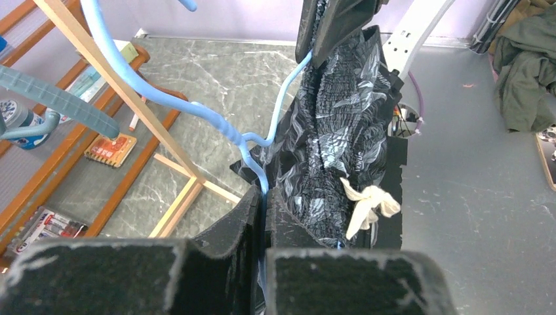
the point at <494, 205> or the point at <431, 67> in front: the point at <494, 205>
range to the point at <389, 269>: 0.032 metres
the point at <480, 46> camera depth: 0.700 metres
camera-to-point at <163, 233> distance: 0.544 metres
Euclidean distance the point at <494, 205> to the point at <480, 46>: 0.421 metres
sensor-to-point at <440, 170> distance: 0.568 metres
